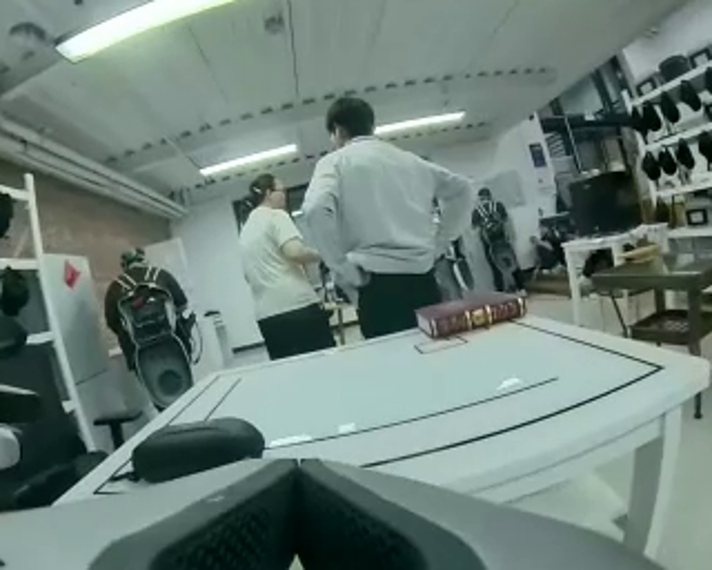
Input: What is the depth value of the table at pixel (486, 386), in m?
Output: The table at pixel (486, 386) sits about 0.443m away.
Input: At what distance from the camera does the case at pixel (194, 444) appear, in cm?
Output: I'd estimate 31.7cm.
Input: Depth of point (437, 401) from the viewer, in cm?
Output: The camera is 43.1cm from point (437, 401).
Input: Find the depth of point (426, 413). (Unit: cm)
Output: Roughly 40.7cm from the viewpoint.
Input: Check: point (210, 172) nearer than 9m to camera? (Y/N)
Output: Y.
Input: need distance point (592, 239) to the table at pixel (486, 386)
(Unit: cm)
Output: It comes to 278.2cm.
